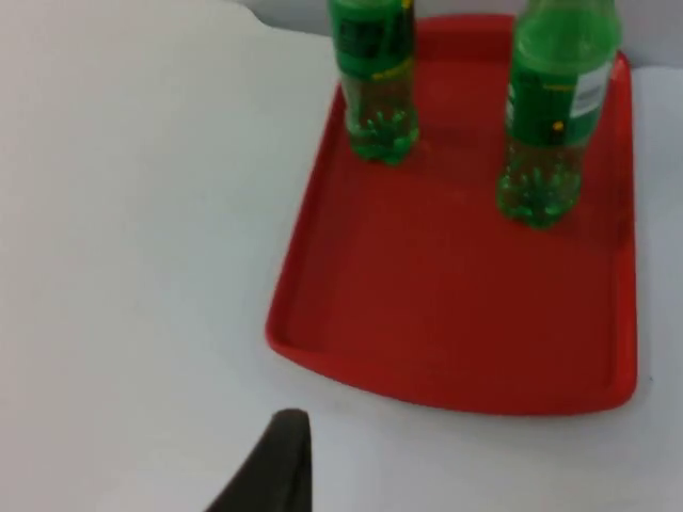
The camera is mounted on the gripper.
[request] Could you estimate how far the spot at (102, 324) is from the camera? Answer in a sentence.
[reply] It's about 520 mm away.
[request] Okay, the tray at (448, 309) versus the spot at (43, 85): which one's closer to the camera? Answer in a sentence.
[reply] The tray at (448, 309) is nearer.
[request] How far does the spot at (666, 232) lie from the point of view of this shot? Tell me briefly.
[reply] Approximately 505 mm.
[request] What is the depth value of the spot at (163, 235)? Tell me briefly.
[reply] 564 mm from the camera.
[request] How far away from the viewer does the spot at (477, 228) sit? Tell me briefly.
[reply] 525 mm from the camera.
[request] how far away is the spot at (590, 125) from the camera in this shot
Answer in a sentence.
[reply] The camera is 436 mm from the spot at (590, 125).
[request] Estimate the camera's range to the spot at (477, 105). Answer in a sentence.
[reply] Its depth is about 602 mm.
